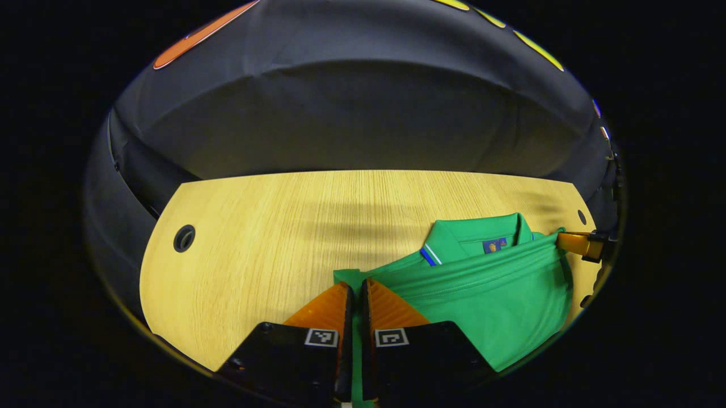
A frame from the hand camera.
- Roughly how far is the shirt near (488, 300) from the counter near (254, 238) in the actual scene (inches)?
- About 12.0 in.
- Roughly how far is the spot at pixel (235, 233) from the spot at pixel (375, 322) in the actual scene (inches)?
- About 9.1 in.
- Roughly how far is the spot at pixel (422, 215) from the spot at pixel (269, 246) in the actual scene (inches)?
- About 8.1 in.
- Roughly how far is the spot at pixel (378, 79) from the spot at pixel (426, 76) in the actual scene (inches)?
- About 2.1 in.
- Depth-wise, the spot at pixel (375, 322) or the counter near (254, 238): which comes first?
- Should be the spot at pixel (375, 322).
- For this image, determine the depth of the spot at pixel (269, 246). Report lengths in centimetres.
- 20.4 cm.
